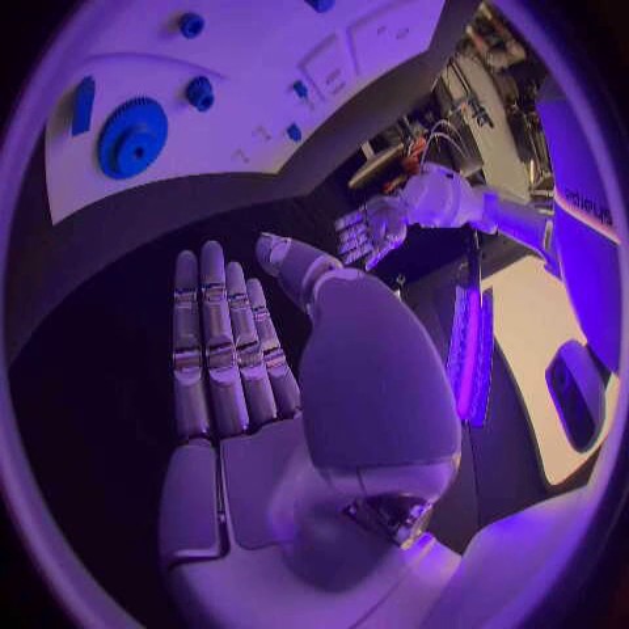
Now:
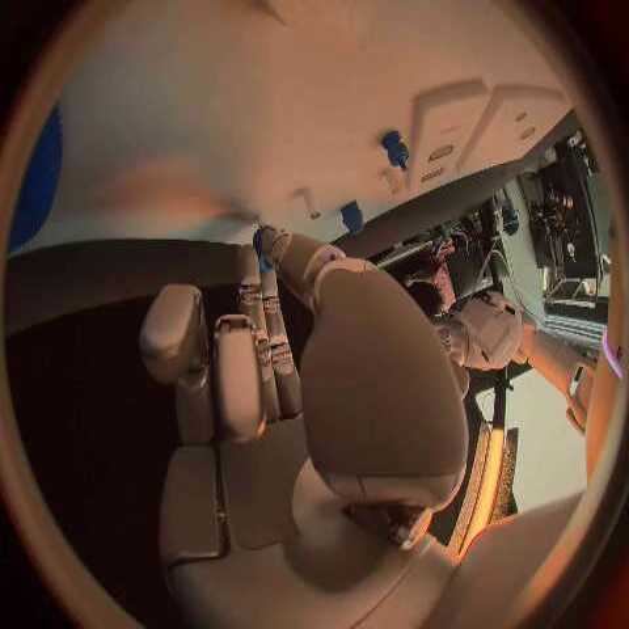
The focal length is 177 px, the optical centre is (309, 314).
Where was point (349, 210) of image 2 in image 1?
[292, 129]
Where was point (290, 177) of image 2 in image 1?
[250, 123]
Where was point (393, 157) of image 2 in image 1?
[299, 94]
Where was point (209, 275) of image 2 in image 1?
[210, 203]
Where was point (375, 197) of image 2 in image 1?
[306, 115]
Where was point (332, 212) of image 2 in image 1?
[280, 134]
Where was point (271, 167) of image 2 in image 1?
[240, 121]
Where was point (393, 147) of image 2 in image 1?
[297, 88]
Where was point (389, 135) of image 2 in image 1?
[294, 83]
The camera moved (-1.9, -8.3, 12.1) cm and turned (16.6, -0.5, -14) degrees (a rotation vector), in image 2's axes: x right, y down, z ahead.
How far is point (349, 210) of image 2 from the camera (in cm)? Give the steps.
Same point in image 1: (292, 129)
Lens distortion: too large to triangulate
Depth ≈ 16.7 cm
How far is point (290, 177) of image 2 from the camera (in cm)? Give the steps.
Same point in image 1: (250, 123)
Lens distortion: too large to triangulate
Depth ≈ 10.2 cm
